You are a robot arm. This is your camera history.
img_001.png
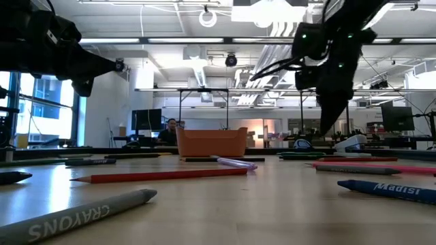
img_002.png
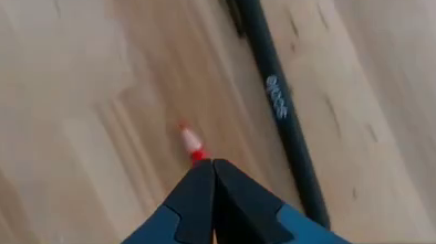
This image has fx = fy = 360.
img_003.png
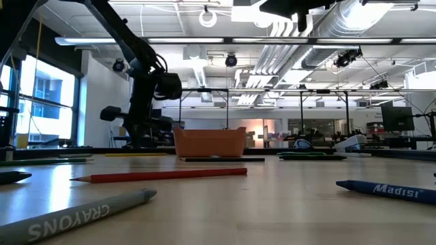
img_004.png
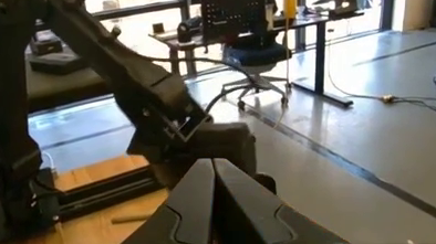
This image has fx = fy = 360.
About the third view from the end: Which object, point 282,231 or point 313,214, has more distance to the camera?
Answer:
point 313,214
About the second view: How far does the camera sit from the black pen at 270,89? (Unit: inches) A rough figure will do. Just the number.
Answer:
6
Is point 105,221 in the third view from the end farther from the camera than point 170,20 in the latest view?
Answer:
No
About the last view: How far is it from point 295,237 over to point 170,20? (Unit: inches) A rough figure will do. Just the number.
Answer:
154
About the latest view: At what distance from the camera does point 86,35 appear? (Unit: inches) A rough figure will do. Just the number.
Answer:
16
